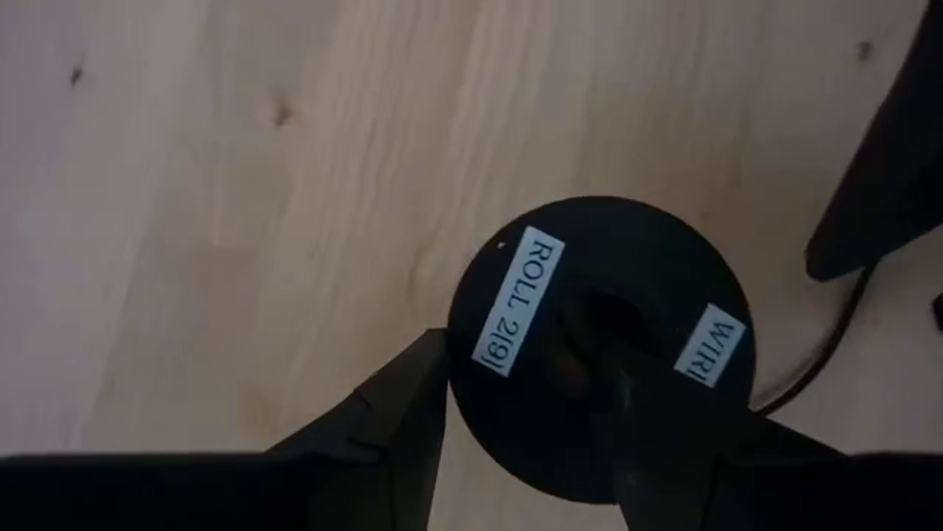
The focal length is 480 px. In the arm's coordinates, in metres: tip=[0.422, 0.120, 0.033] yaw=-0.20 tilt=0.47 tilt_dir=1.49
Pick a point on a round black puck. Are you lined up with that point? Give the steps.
Round black puck: at (588, 266)
Where the gripper would land: (518, 352)
Offset right in the picture ≈ 0.016 m
Offset up in the picture ≈ 0.020 m
Picture right, in the arm's axes = (cos(yaw), sin(yaw)) = (cos(-0.20), sin(-0.20)) = (0.980, -0.199)
Picture up, in the arm's axes = (-sin(yaw), cos(yaw)) = (0.199, 0.980)
Move = offset right × picture right + offset up × picture up = 0.016 × (0.980, -0.199) + 0.020 × (0.199, 0.980) = (0.020, 0.016) m
New position = tip + move = (0.422, 0.120) + (0.020, 0.016) = (0.442, 0.136) m
Distance to move = √(0.020² + 0.016²) = 0.026 m
Lined up (within 0.02 m)? 0.026 ≥ 0.02, so no
